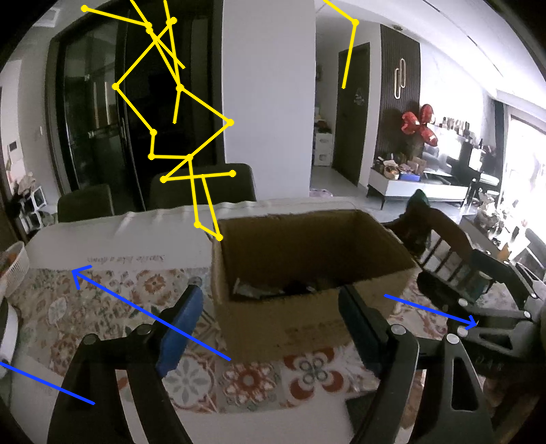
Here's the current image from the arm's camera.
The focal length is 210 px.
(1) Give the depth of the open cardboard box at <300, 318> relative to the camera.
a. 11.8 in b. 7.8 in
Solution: b. 7.8 in
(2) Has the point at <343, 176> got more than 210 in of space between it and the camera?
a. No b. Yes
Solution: a. No
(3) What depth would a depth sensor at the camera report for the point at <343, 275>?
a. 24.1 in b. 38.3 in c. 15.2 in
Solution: c. 15.2 in
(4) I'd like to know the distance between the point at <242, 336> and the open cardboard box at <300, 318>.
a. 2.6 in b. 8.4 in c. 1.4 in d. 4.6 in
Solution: a. 2.6 in
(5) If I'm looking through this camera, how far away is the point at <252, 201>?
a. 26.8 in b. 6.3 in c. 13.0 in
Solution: a. 26.8 in
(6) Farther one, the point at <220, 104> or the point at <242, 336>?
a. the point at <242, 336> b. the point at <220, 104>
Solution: b. the point at <220, 104>
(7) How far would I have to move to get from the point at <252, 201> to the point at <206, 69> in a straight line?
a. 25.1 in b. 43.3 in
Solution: b. 43.3 in
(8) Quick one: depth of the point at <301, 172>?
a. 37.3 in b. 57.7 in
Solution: b. 57.7 in
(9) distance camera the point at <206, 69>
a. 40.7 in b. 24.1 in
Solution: a. 40.7 in
